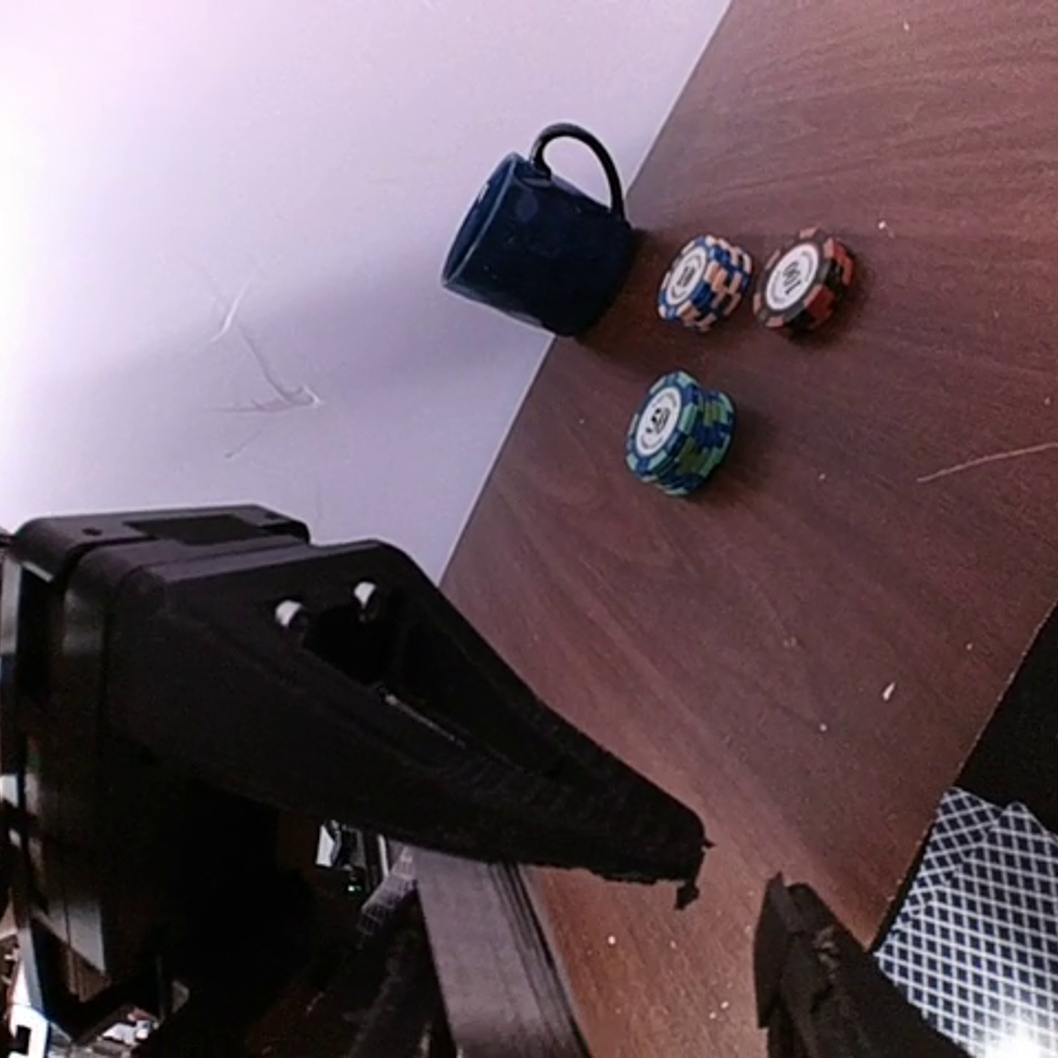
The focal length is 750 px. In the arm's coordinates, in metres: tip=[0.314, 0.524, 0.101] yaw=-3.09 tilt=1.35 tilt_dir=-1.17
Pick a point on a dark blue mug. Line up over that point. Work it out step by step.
Dark blue mug: at (536, 239)
Going straight down, the gripper lands at: (611, 923)
Error right in the image ≈ -0.077 m
Error up in the image ≈ 0.348 m
Image right, in the arm's axes = (cos(yaw), sin(yaw)) = (cos(-3.09), sin(-3.09)) = (-0.999, -0.052)
Image up, in the arm's axes = (-sin(yaw), cos(yaw)) = (0.052, -0.999)
Move = error right × image right + error up × image up = -0.077 × (-0.999, -0.052) + 0.348 × (0.052, -0.999) = (0.095, -0.344) m
Goal = tip + move = (0.314, 0.524) + (0.095, -0.344) = (0.409, 0.180) m
Length of the move = √(0.095² + (-0.344)²) = 0.357 m
Lined up before the move (within 0.02 m)? 0.357 ≥ 0.02, so no
